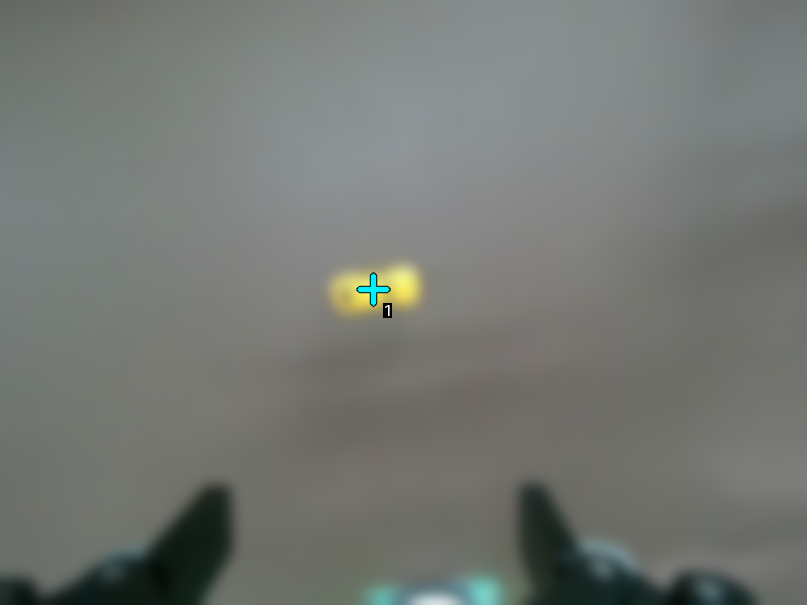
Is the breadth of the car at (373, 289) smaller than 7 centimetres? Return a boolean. true
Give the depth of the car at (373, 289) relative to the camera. approximately 58.0 centimetres
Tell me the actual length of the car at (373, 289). approximately 10.8 centimetres
